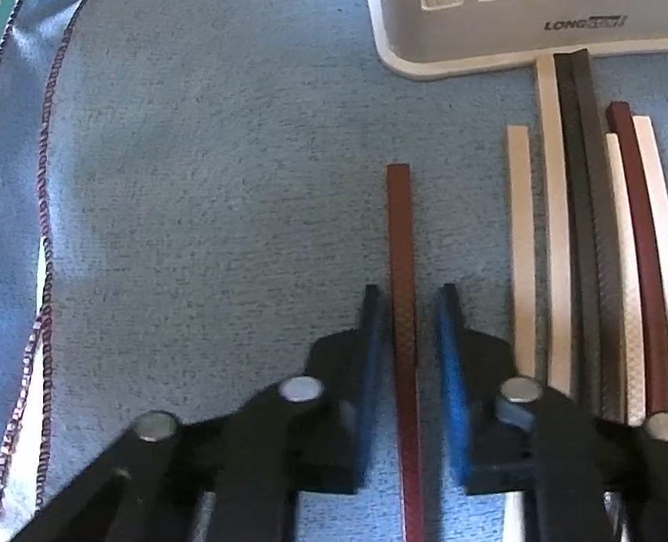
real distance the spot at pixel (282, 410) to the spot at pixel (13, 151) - 15.3 centimetres
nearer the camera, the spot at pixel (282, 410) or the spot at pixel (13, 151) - The spot at pixel (282, 410)
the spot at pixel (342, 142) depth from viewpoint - 13.8 centimetres
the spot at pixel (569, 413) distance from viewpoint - 7.1 centimetres
